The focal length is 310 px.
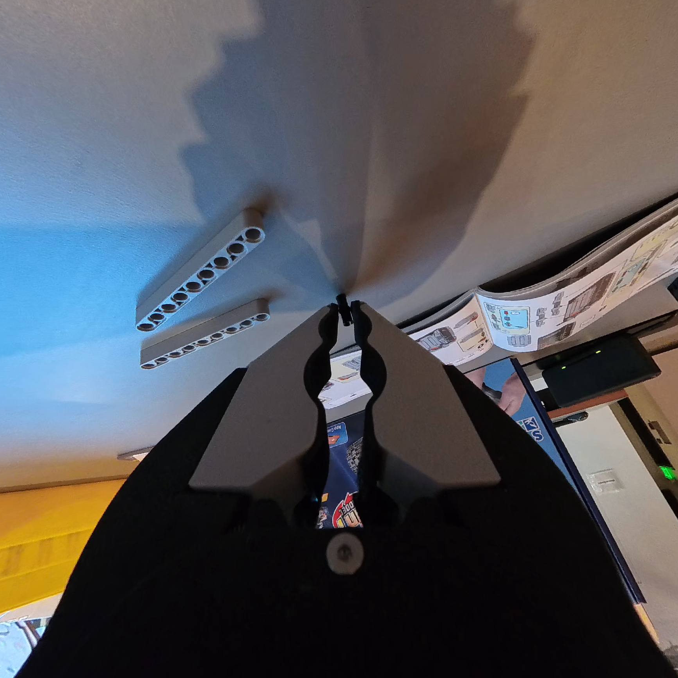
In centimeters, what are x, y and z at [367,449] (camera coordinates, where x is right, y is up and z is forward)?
(0.7, -2.8, 7.9)

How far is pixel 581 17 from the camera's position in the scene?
71 mm

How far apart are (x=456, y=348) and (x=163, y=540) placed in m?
0.228

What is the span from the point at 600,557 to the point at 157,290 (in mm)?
143

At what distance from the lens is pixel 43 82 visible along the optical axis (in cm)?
6.3

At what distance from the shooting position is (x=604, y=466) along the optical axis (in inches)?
137.38

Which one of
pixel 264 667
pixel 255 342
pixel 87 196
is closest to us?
pixel 264 667

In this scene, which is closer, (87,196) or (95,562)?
(95,562)

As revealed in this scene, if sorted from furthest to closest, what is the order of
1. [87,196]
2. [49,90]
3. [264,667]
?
[87,196] > [49,90] > [264,667]

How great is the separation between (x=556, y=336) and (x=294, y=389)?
0.236 metres

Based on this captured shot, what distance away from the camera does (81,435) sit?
9.64 inches

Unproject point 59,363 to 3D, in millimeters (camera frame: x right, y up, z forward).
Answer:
(-129, -11, 152)

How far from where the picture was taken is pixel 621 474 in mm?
3402

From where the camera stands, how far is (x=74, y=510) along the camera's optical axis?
0.366 metres

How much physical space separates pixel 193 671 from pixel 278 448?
36 mm

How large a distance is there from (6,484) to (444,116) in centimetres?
45.4

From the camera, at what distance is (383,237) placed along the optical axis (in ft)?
0.409

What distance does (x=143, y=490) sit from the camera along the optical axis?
65 millimetres

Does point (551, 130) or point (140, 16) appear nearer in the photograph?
point (140, 16)

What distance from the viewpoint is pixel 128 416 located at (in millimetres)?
234

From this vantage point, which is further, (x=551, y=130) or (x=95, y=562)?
(x=551, y=130)

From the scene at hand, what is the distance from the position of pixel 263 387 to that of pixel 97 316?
0.284 feet

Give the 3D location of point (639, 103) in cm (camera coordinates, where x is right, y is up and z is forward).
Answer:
(9.6, 7.5, 9.5)
